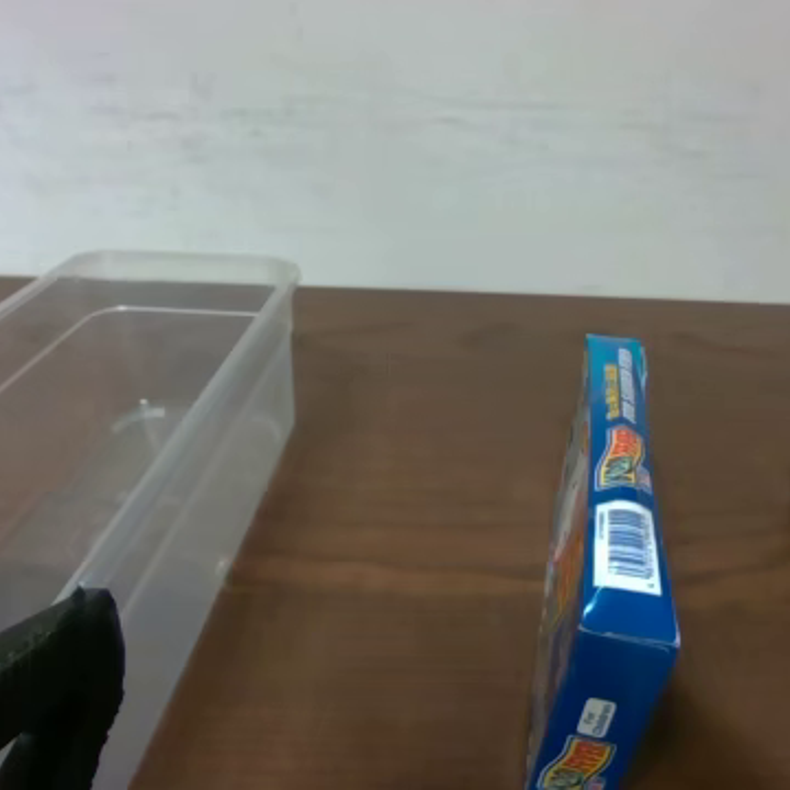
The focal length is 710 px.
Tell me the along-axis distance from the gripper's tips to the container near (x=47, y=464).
244 mm.
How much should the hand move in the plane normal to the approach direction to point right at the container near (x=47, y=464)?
Left 221 mm and down 114 mm.
